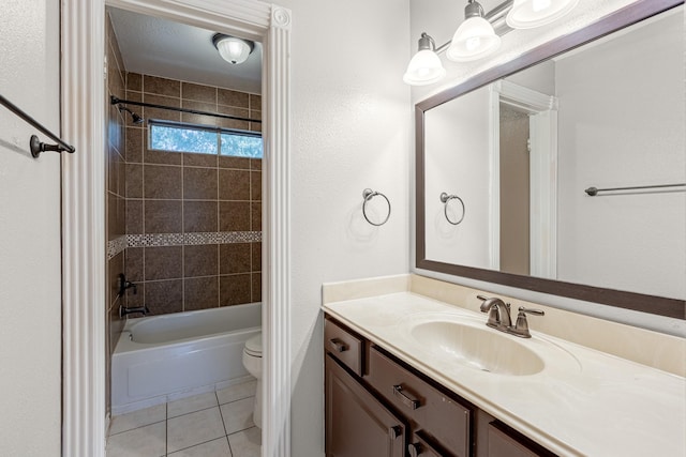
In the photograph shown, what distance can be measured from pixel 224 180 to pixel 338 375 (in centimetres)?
232

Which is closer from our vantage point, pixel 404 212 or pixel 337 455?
pixel 337 455

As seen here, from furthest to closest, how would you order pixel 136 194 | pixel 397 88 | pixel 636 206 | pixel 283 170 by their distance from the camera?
pixel 136 194
pixel 397 88
pixel 283 170
pixel 636 206

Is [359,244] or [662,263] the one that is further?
[359,244]

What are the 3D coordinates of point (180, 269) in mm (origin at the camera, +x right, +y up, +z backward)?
(-1498, -376, -2824)

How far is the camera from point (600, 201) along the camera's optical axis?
966mm

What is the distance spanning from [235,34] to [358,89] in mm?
598

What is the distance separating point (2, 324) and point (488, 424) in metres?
0.99

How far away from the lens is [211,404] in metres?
2.10

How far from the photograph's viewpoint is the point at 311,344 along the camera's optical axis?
4.72 feet

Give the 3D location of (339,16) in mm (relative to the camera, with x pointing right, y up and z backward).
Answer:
(-18, 1014, -1464)

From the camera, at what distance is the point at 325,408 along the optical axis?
144 centimetres

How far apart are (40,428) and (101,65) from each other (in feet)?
3.73

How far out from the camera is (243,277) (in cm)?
313

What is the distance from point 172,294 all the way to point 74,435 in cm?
189

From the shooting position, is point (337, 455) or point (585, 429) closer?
point (585, 429)

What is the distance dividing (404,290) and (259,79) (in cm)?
233

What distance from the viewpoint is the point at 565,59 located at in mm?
1036

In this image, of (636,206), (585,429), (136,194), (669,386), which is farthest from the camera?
(136,194)

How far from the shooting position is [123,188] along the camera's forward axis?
2.48 metres

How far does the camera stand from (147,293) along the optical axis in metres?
2.68

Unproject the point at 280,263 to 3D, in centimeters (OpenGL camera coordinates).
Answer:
(-27, -15, -134)

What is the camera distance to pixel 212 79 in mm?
2773
